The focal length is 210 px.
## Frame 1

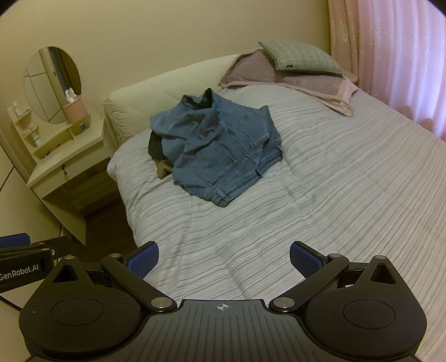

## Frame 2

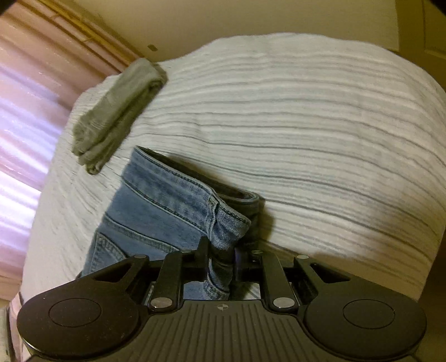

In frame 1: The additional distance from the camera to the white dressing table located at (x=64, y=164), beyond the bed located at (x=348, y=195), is 15.0 inches.
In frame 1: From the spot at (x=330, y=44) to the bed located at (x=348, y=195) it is 75.1 inches.
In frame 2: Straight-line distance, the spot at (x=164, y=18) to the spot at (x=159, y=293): 70.9 inches.
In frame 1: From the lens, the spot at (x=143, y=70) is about 43.7 inches away.
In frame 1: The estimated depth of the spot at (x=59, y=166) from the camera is 36.5 inches.
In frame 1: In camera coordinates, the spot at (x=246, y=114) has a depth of 28.9 inches.
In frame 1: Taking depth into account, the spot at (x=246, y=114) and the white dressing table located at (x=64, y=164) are 39.2 inches apart.
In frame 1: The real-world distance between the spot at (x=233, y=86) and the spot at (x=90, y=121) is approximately 37.4 inches.
